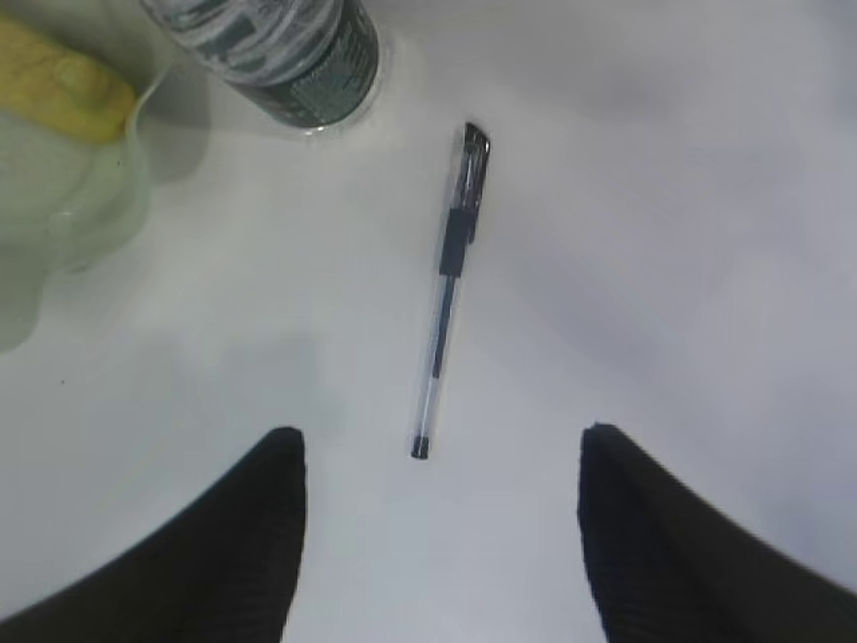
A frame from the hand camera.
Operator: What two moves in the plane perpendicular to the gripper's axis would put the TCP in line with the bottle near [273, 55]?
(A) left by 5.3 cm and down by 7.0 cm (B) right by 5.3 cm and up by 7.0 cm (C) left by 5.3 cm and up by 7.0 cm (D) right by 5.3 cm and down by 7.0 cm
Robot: C
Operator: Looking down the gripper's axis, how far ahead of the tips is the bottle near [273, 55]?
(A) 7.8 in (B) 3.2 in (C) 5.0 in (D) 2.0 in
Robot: C
